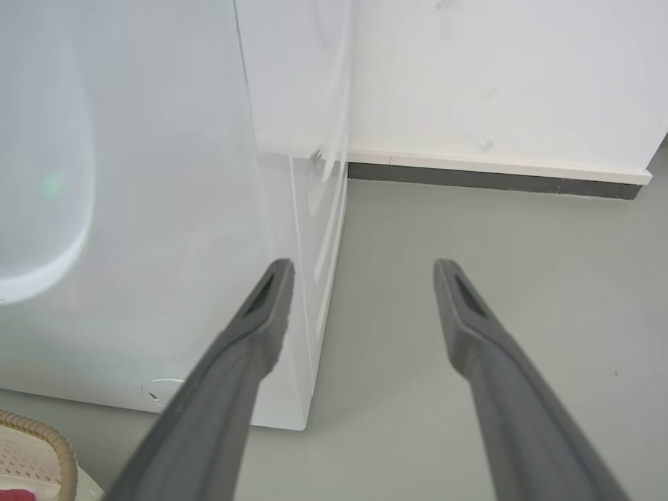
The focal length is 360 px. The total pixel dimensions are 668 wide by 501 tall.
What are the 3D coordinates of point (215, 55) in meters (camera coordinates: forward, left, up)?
(0.136, 0.045, 0.074)

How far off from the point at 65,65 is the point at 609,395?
0.657 meters

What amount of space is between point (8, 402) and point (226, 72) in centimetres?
56.8

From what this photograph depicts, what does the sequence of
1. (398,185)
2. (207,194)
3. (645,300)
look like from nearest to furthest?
(207,194) < (645,300) < (398,185)

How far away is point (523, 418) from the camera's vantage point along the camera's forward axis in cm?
6.2

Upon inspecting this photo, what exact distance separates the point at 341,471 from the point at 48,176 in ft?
1.318

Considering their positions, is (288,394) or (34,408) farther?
(34,408)

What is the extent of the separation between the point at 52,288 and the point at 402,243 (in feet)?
1.824

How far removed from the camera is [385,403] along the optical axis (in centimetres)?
47.0

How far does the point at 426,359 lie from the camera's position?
516 mm

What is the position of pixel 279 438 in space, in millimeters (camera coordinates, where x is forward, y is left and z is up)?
(440, 68, -232)

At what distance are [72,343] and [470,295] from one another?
1.199ft

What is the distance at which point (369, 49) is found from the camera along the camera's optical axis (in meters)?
0.674

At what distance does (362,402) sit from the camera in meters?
0.471

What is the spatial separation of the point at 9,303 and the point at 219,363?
315 mm

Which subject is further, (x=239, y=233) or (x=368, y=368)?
(x=368, y=368)

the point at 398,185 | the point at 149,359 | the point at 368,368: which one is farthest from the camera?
the point at 398,185

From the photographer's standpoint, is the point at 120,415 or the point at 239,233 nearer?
the point at 239,233

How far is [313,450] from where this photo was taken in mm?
429

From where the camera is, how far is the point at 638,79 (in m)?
0.615

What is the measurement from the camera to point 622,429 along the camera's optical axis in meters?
0.429

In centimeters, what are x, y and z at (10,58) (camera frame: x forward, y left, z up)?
(16.9, 15.3, 9.1)

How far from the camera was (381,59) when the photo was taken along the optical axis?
0.682m
